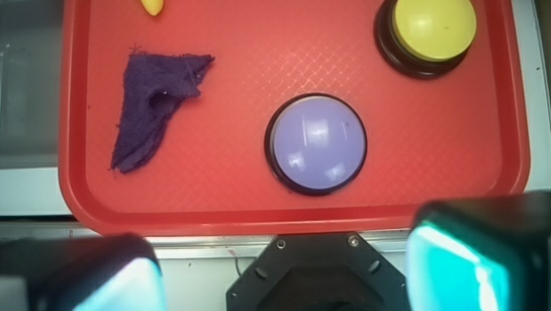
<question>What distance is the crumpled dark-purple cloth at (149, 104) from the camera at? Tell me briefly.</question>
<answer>287 mm from the camera.</answer>
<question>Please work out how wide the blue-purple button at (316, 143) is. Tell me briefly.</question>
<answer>Just about 83 mm.</answer>
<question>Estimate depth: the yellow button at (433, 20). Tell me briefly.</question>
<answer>Roughly 269 mm.</answer>
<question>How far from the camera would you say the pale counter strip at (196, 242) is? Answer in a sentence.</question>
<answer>I'd say 288 mm.</answer>
